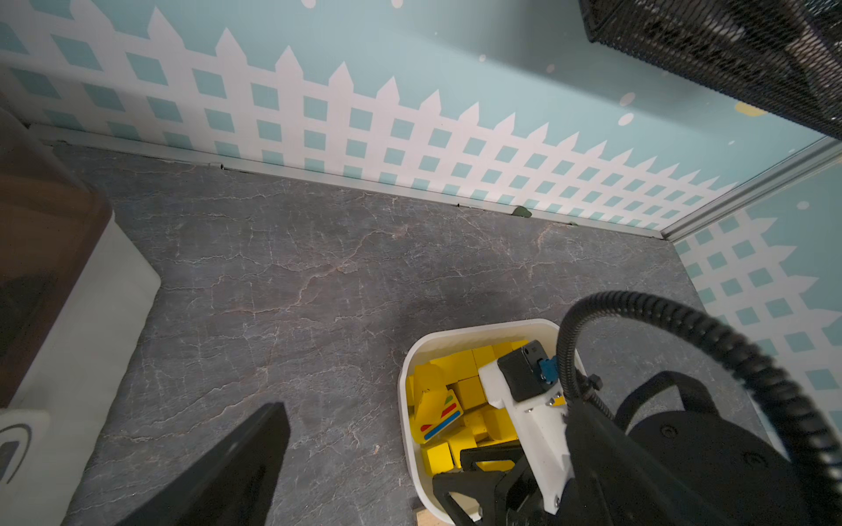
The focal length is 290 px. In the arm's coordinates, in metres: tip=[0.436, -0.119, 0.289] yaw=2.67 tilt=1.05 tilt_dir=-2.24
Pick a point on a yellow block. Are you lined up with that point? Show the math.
Yellow block: pixel (434, 453)
Spot straight below the gripper: (340, 438)
Gap right in the image ~ 0.096 m
Gap up in the image ~ -0.013 m
Image right, in the arm's axes = (cos(yaw), sin(yaw)) = (cos(2.67), sin(2.67)) = (-0.891, 0.454)
Image up, in the arm's axes = (-sin(yaw), cos(yaw)) = (-0.454, -0.891)
Move = gap right * image right + gap up * image up = 0.096 * (-0.891, 0.454) + (-0.013) * (-0.454, -0.891) = (-0.080, 0.055) m
Target = tip + move = (0.436, -0.119) + (-0.080, 0.055) = (0.356, -0.064) m
Length of the move = sqrt((-0.080)**2 + 0.055**2) = 0.097 m
Lined up (within 0.02 m)? 0.097 >= 0.02, so no
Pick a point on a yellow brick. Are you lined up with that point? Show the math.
Yellow brick: pixel (469, 391)
Spot straight below the gripper: (340, 438)
Gap right in the image ~ 0.141 m
Gap up in the image ~ 0.046 m
Image right, in the arm's axes = (cos(yaw), sin(yaw)) = (cos(2.67), sin(2.67)) = (-0.891, 0.454)
Image up, in the arm's axes = (-sin(yaw), cos(yaw)) = (-0.454, -0.891)
Move = gap right * image right + gap up * image up = 0.141 * (-0.891, 0.454) + 0.046 * (-0.454, -0.891) = (-0.147, 0.023) m
Target = tip + move = (0.436, -0.119) + (-0.147, 0.023) = (0.289, -0.096) m
Length of the move = sqrt((-0.147)**2 + 0.023**2) = 0.149 m
Lined up (within 0.02 m)? 0.149 >= 0.02, so no
